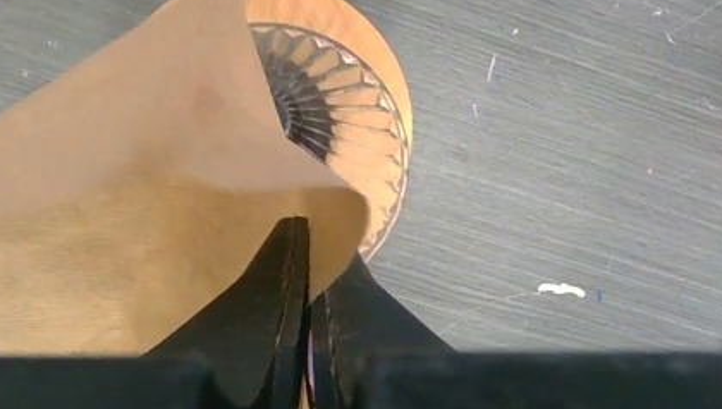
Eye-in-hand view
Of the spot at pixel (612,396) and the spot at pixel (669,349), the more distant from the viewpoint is the spot at pixel (669,349).
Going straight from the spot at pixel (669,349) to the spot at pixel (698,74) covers 7 inches.
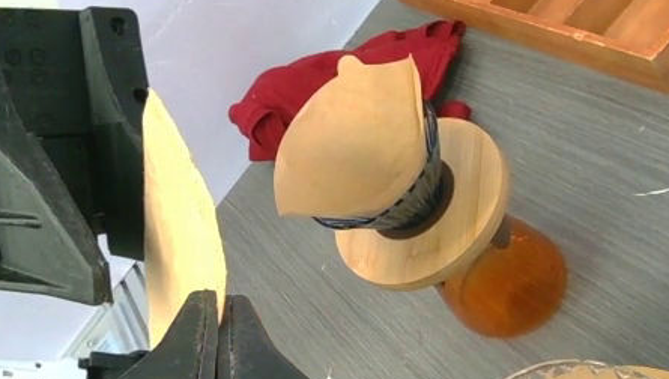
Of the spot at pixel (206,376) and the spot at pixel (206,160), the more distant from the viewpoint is the spot at pixel (206,160).
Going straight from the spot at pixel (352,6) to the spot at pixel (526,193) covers 16 inches.
